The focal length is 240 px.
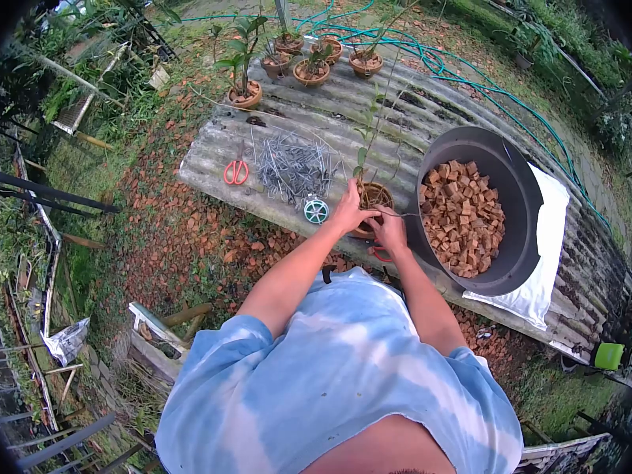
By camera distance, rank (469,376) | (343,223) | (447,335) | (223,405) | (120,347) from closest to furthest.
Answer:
(223,405)
(469,376)
(447,335)
(343,223)
(120,347)

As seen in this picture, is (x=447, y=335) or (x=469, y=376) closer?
(x=469, y=376)

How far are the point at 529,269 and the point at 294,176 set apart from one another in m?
0.829

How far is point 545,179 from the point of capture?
64.5 cm

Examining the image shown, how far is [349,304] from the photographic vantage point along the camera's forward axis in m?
0.392

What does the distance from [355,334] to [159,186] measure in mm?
1817

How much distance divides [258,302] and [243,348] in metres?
0.113

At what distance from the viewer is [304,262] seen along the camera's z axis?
457 millimetres

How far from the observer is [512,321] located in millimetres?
773

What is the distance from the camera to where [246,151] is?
2.972 feet

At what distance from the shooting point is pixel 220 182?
2.967 feet

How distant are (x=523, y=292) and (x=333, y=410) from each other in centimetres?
87.9

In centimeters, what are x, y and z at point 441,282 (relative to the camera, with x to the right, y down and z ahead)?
(47.2, 16.8, 81.6)

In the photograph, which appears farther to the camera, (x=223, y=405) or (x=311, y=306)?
(x=311, y=306)

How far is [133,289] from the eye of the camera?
1457mm

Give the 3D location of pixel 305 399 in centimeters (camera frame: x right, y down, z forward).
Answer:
(-0.9, 14.2, 17.8)

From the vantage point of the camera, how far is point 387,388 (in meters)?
0.191

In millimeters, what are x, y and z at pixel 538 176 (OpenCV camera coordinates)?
(897, -253, 647)

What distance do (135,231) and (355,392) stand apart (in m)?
1.964

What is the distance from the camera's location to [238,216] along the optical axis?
1.495 m

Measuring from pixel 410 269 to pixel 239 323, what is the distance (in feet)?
1.233

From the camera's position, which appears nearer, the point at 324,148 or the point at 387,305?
the point at 387,305

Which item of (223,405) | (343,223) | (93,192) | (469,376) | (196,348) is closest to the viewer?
(223,405)
